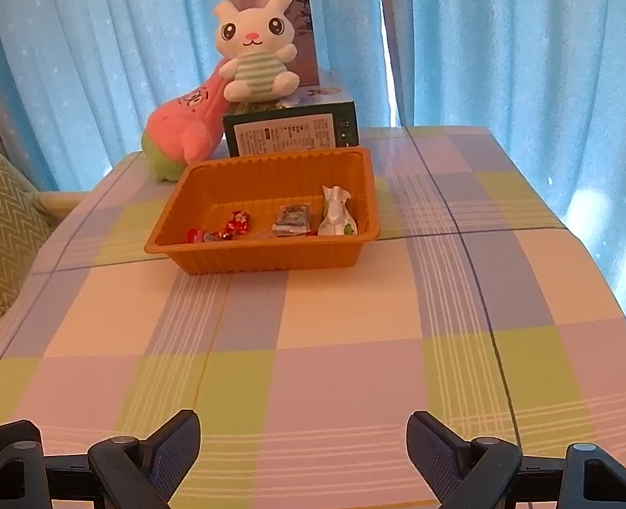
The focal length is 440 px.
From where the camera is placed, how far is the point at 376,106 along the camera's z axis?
0.904 metres

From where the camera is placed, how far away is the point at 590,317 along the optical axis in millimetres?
415

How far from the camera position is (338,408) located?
371 millimetres

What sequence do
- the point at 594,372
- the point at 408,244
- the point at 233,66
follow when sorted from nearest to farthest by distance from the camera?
the point at 594,372
the point at 408,244
the point at 233,66

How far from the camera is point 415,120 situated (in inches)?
37.21

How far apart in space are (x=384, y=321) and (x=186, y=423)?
14.12 inches

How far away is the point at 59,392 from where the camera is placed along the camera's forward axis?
0.413 metres

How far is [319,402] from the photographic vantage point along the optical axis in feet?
1.241

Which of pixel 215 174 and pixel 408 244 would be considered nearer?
pixel 408 244

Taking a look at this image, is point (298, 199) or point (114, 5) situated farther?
point (114, 5)

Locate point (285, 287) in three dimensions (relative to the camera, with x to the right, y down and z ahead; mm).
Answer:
(-31, 38, 513)

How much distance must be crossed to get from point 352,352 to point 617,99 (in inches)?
32.57

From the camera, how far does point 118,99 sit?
1.128 meters

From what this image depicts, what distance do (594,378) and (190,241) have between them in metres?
0.479

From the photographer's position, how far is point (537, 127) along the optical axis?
2.825 feet

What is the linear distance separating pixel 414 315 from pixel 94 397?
34.6 cm

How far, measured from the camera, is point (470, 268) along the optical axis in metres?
0.504

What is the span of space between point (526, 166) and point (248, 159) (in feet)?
2.124

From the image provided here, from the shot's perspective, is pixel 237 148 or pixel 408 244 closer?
pixel 408 244

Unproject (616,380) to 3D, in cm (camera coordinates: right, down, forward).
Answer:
(29.5, 11.0, 34.5)

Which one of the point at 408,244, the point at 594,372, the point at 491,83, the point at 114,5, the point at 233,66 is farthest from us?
the point at 114,5

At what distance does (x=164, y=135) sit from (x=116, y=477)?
74.2cm

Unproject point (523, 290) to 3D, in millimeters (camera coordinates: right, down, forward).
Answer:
(237, 35, 463)
